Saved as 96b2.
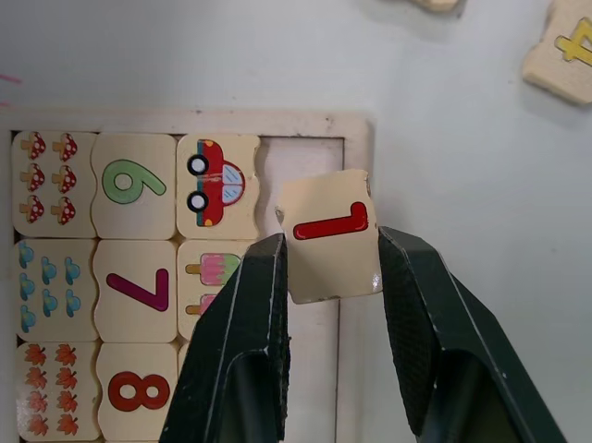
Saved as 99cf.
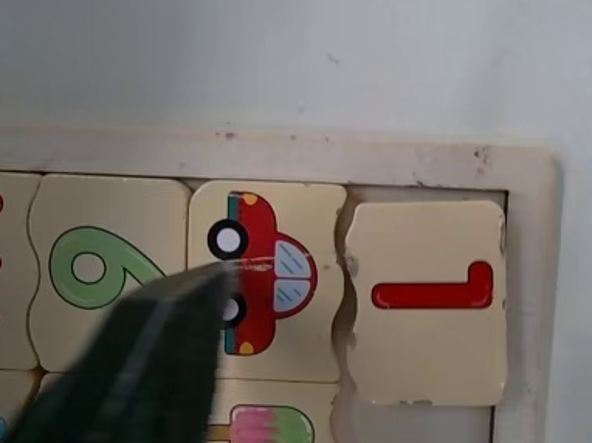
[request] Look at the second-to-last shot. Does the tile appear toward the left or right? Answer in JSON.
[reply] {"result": "left"}
